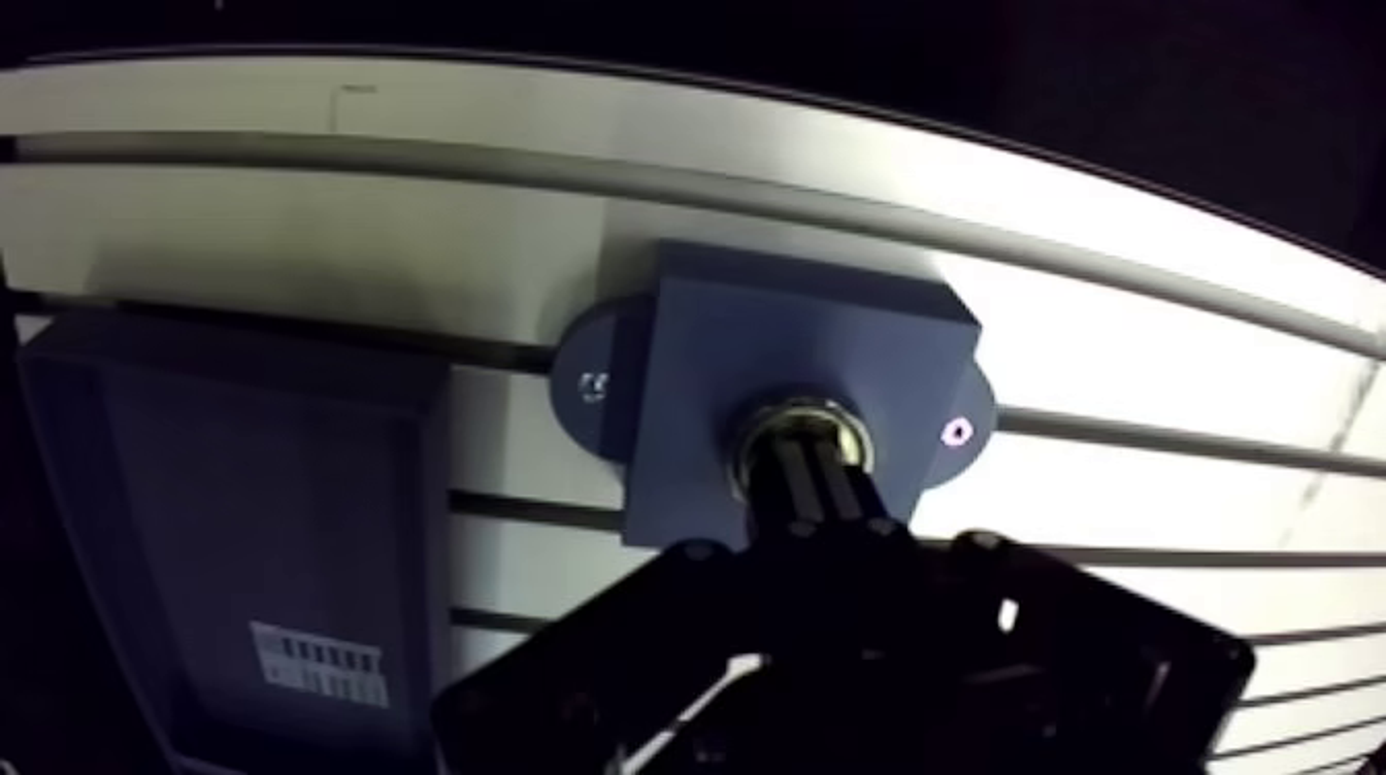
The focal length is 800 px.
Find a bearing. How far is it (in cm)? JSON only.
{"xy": [799, 409], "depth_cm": 17.5}
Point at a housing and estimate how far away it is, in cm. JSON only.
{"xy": [712, 341], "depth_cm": 17.2}
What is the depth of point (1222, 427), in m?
0.22
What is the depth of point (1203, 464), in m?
0.22
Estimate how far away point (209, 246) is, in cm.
18.3
